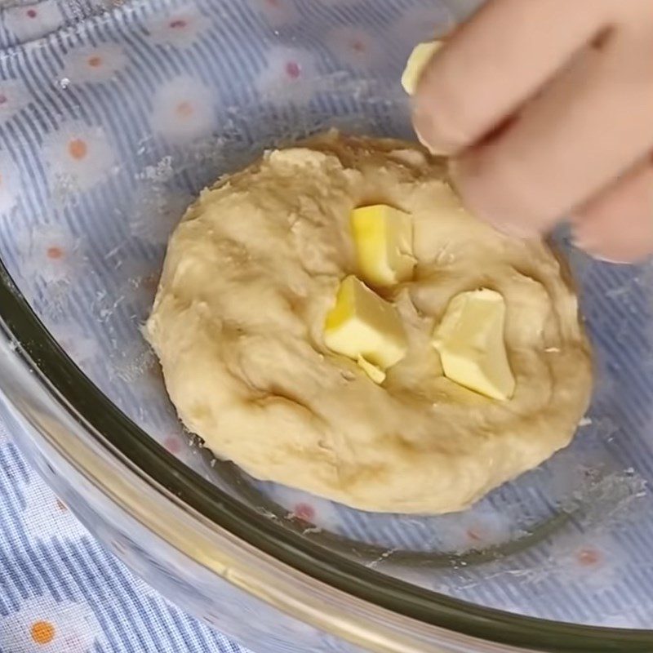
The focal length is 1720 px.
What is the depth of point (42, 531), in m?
0.584
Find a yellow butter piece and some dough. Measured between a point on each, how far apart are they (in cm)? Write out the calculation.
Yellow butter piece: pixel (476, 344), depth ≈ 54.0 cm
Dough: pixel (325, 397), depth ≈ 52.7 cm
Difference across the image ≈ 5.0 cm
Depth difference = 54.0 − 52.7 = 1.3 cm
Distance = √(difference across the image² + depth difference²) = √(5.0² + 1.3²) = 5.2 cm
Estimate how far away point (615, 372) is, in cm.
60.5
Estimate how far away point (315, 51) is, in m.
0.640
